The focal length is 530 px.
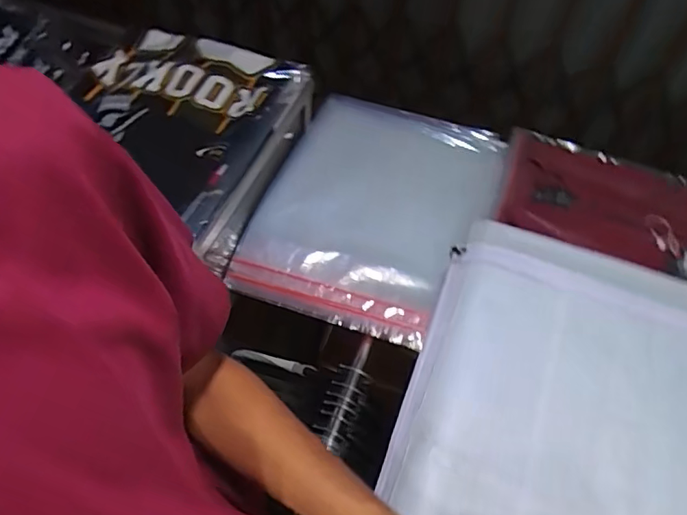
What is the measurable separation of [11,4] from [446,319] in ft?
2.19

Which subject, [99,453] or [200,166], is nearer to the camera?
[99,453]

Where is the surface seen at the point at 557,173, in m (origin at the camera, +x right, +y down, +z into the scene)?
(0.316, -0.124, 0.779)

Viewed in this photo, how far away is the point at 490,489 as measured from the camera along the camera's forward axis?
1.519ft

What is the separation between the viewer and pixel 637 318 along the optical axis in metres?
0.56

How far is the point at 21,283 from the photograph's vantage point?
0.21 meters

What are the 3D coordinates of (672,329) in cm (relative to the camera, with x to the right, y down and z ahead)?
(34.2, 7.5, 54.8)

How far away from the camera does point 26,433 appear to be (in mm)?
195

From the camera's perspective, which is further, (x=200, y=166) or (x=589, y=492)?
(x=200, y=166)

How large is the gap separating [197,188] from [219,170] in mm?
36

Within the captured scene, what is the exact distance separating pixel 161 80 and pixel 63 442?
603 millimetres

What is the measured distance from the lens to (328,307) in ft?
2.21

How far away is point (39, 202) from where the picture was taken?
0.22m

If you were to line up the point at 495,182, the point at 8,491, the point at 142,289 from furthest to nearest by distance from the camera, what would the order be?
the point at 495,182 > the point at 142,289 > the point at 8,491

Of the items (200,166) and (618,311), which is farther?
(200,166)

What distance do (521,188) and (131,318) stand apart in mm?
631

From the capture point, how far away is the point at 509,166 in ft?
2.63

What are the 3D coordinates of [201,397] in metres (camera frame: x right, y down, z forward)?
(-0.117, 0.115, 0.433)

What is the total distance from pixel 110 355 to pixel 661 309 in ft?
1.80

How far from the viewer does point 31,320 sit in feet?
0.68

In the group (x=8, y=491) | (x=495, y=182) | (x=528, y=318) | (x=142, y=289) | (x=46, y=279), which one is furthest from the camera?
(x=495, y=182)

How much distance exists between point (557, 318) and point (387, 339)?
0.659ft

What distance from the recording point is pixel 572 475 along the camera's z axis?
47.8 cm
